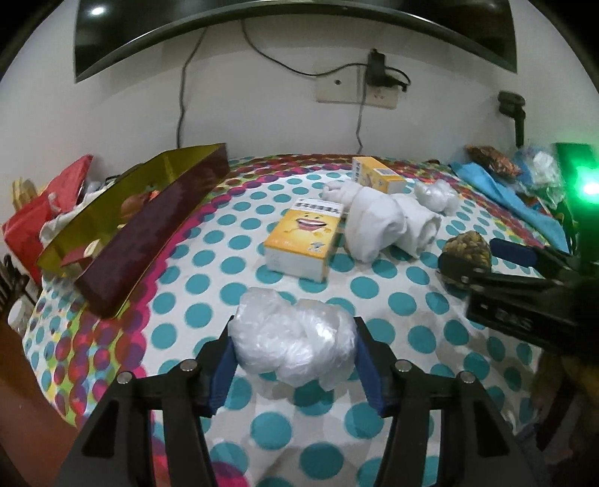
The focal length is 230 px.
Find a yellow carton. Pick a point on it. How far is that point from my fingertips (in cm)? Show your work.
Where the fingertips would meet: at (295, 318), depth ≈ 13.1 cm
Yellow carton: at (298, 247), depth ≈ 18.0 cm
Ahead = object depth - fingertip depth = 18.0 - 13.1 = 4.9 cm
Right of the fingertips ≈ 0.3 cm
Down from the fingertips ≈ -4.3 cm
Total distance = sqrt(ahead^2 + right^2 + down^2) = sqrt(4.9^2 + 0.3^2 + (-4.3)^2) = 6.5 cm
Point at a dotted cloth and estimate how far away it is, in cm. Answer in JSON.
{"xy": [273, 435], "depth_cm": 10.4}
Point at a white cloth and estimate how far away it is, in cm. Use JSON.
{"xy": [375, 224], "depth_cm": 17.2}
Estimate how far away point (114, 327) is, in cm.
15.3
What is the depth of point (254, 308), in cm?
10.7
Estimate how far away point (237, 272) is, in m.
0.20
